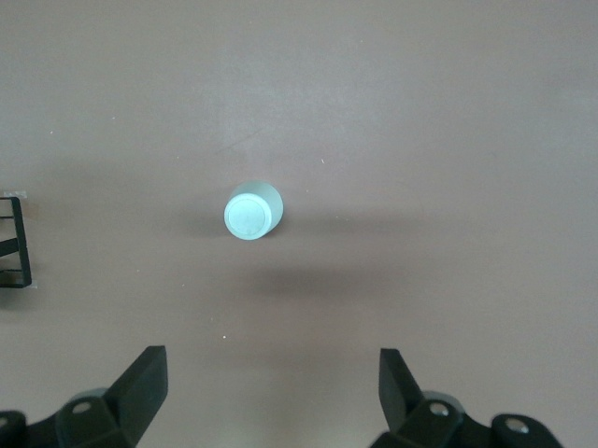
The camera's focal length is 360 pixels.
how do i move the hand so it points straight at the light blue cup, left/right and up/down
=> 1.6 inches to the left and 2.0 inches up.
